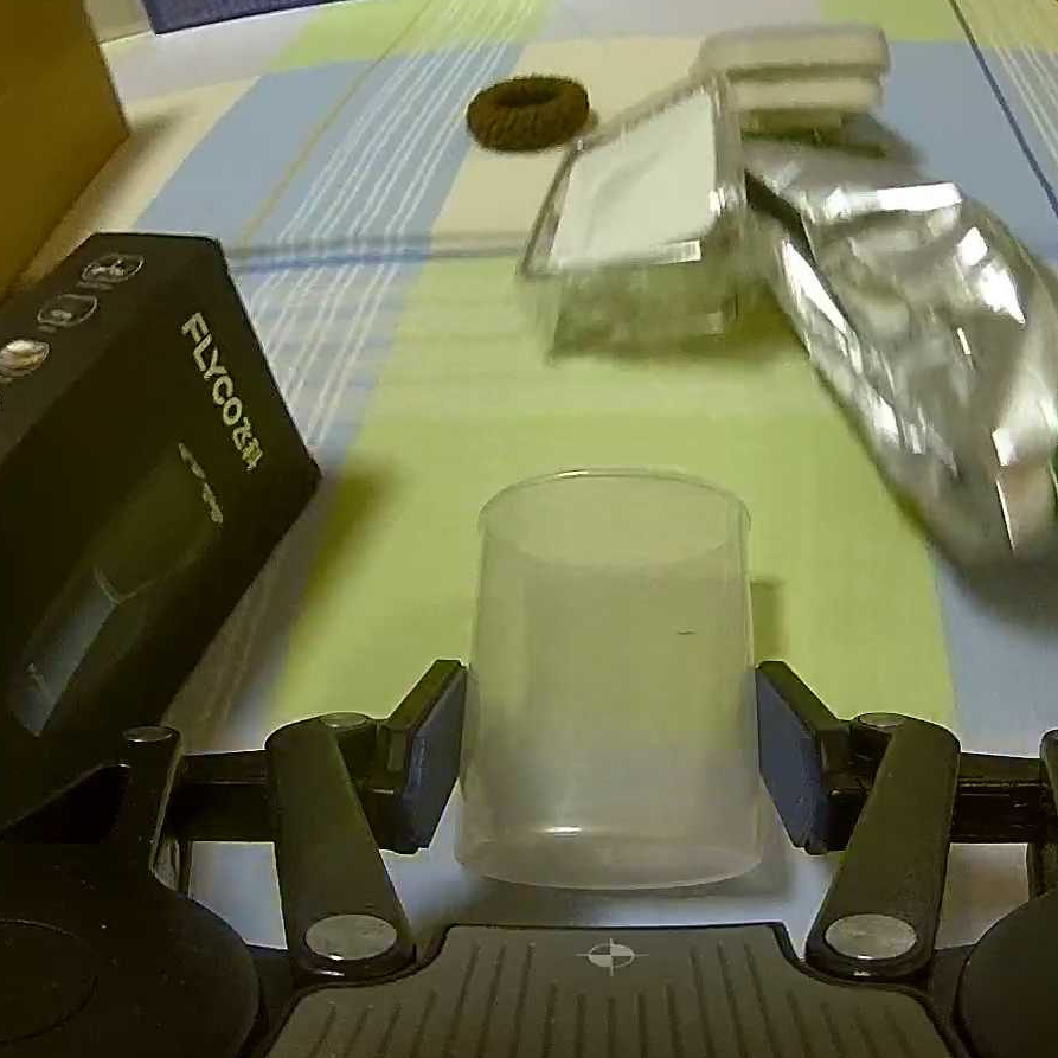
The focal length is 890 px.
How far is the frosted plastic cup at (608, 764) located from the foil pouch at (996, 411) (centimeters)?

Roughly 11.7 centimeters

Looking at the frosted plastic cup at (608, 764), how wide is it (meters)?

Roughly 0.043 meters

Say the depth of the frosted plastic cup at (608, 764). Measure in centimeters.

Roughly 11.9 centimeters

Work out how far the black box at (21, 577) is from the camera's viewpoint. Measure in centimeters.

Roughly 13.7 centimeters

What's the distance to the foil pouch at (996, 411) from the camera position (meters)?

Roughly 0.180 meters

